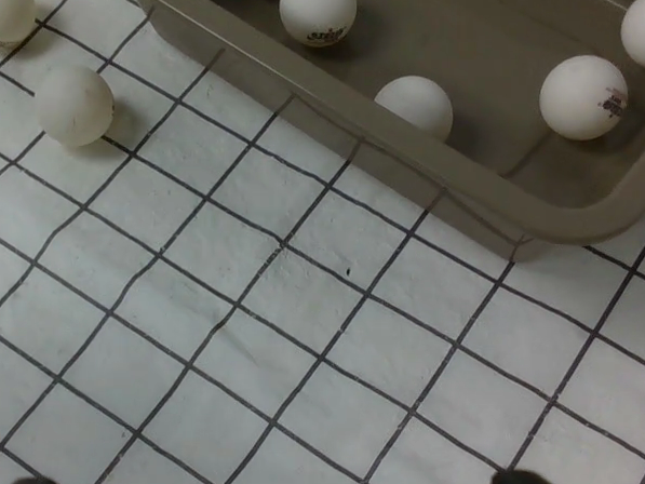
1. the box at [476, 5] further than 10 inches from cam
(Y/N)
Y
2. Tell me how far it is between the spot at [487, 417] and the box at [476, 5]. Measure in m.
Roughly 0.235 meters in a straight line.
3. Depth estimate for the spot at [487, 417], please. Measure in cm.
Roughly 44.0 centimeters from the viewpoint.
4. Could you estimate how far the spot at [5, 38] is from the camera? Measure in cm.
52.4 centimeters or so.
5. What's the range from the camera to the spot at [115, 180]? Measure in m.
Looks like 0.494 meters.
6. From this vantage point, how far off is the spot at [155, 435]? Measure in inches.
Looks like 17.0 inches.
